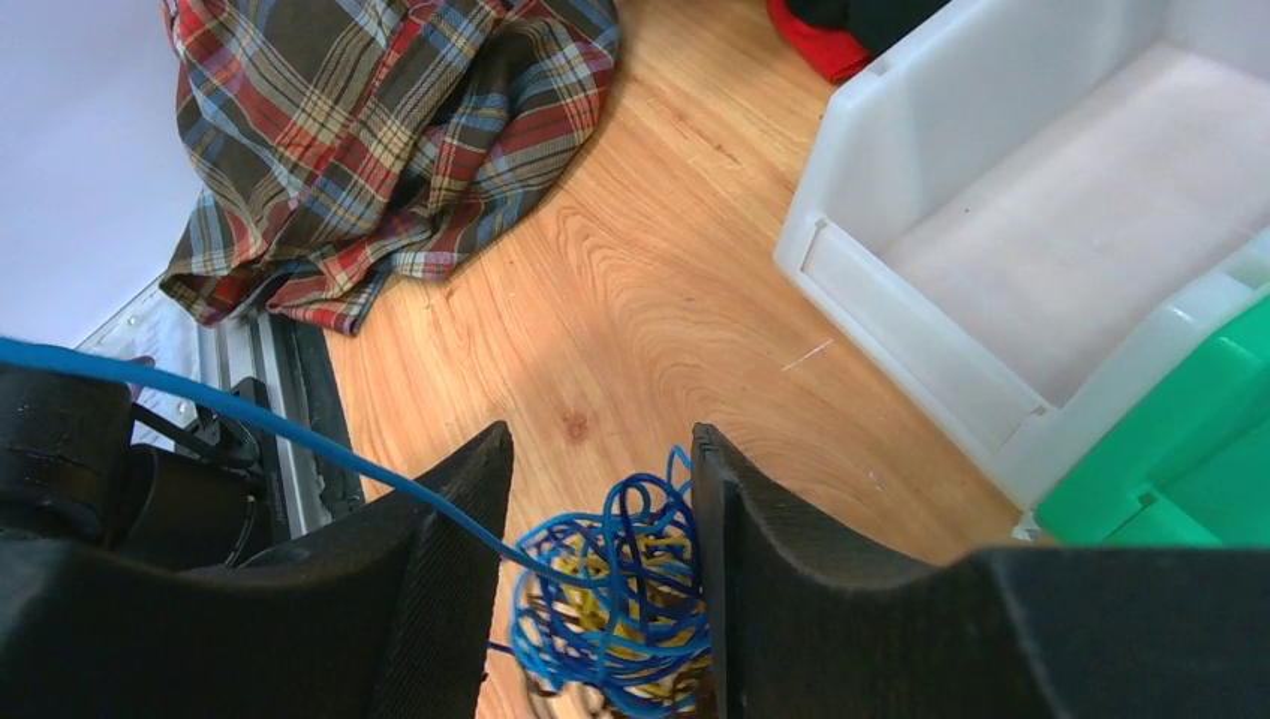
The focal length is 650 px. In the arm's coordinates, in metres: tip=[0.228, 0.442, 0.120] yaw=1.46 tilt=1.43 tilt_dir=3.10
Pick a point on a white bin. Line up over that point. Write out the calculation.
White bin: pixel (1025, 243)
Spot straight below the gripper: (737, 550)
Error right in the picture ≈ 0.120 m
Error up in the picture ≈ 0.097 m
Picture right, in the arm's axes = (cos(yaw), sin(yaw)) = (cos(1.46), sin(1.46)) = (0.111, 0.994)
Picture up, in the arm's axes = (-sin(yaw), cos(yaw)) = (-0.994, 0.111)
Move = error right * picture right + error up * picture up = 0.120 * (0.111, 0.994) + 0.097 * (-0.994, 0.111) = (-0.083, 0.130) m
Target = tip + move = (0.228, 0.442) + (-0.083, 0.130) = (0.145, 0.572) m
Distance to move = sqrt((-0.083)^2 + 0.130^2) = 0.154 m
Already lined up (within 0.02 m)? 0.154 >= 0.02, so no
